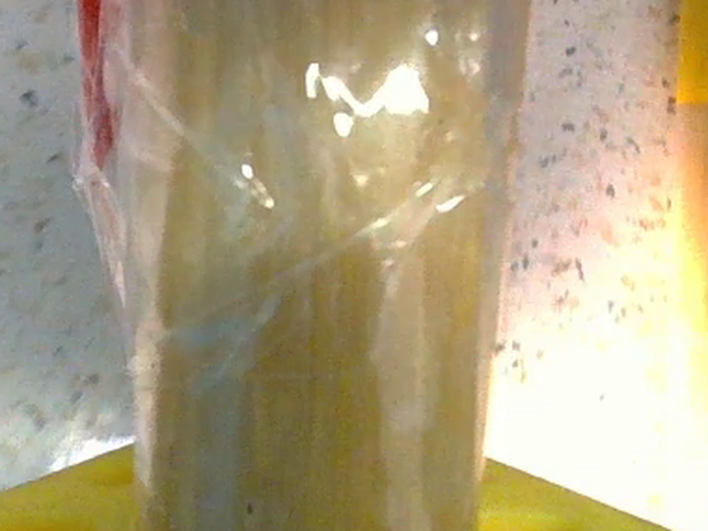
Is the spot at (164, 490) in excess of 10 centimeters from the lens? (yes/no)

No.

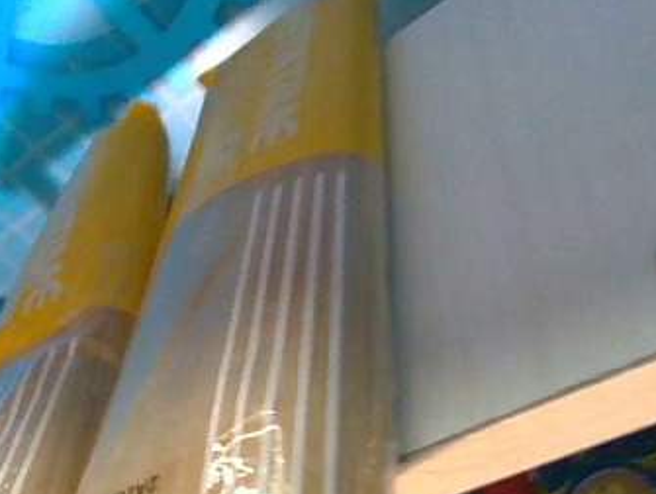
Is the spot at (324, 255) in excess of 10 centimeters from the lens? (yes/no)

Yes.

